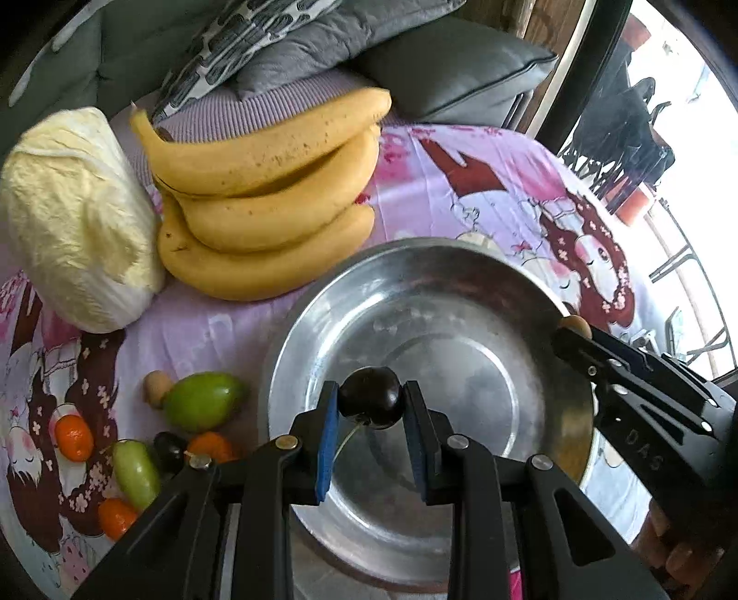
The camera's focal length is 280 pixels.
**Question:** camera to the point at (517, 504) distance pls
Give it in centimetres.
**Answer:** 6.3 centimetres.

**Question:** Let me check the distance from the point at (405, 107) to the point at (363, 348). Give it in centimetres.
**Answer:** 38.0 centimetres.

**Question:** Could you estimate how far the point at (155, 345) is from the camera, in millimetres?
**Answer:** 173 millimetres.

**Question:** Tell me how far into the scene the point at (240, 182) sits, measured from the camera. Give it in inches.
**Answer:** 5.6 inches.

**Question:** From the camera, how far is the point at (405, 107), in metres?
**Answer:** 0.344 metres.

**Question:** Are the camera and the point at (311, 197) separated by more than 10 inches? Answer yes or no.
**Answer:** No.

